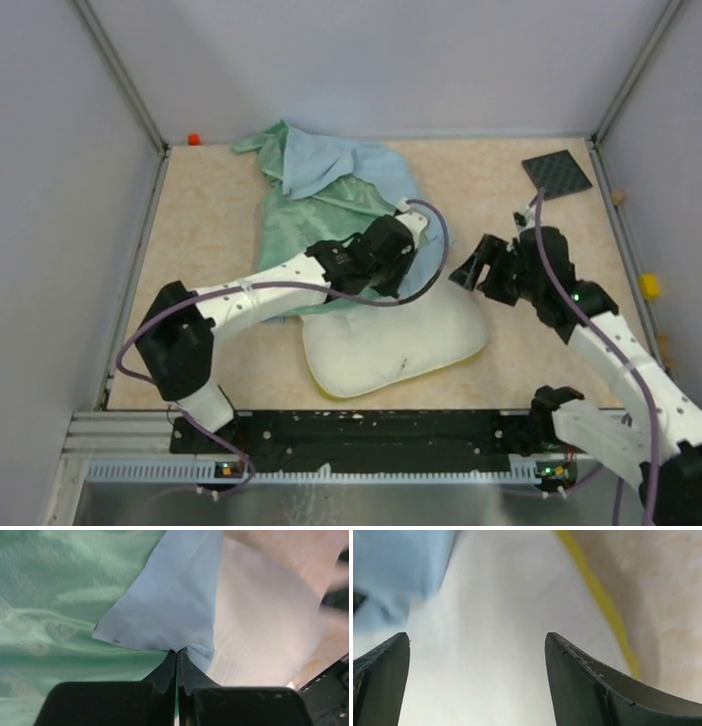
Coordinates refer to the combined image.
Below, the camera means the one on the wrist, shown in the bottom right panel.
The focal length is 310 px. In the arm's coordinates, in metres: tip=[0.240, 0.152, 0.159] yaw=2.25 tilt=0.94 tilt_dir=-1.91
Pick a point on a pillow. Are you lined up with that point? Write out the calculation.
Pillow: at (490, 636)
Going straight down, the gripper lands at: (579, 602)
Error right in the image ≈ -0.054 m
Error up in the image ≈ -0.026 m
Image right, in the arm's axes = (cos(yaw), sin(yaw)) = (cos(2.25), sin(2.25)) = (-0.628, 0.778)
Image up, in the arm's axes = (-sin(yaw), cos(yaw)) = (-0.778, -0.628)
Move = error right · image right + error up · image up = -0.054 · (-0.628, 0.778) + (-0.026) · (-0.778, -0.628) = (0.054, -0.026) m
Goal = tip + move = (0.240, 0.152) + (0.054, -0.026) = (0.294, 0.126) m
Length of the move = √(0.054² + (-0.026)²) = 0.060 m
Lined up (within 0.02 m)? 0.060 ≥ 0.02, so no
